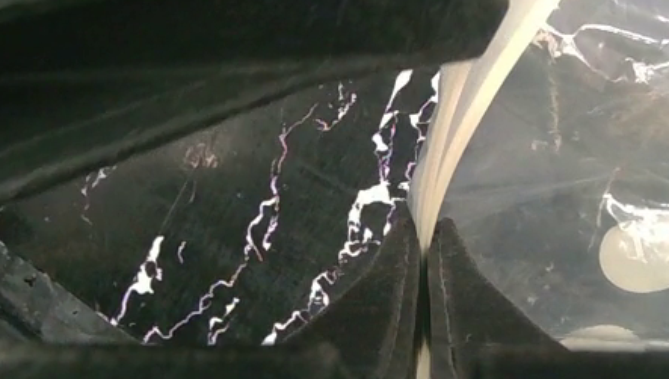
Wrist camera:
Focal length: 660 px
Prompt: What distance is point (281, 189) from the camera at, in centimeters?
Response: 27.9

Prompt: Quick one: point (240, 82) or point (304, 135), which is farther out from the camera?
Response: point (304, 135)

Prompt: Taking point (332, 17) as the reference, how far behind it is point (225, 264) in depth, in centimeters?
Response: 21.0

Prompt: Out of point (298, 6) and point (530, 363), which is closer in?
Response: point (530, 363)

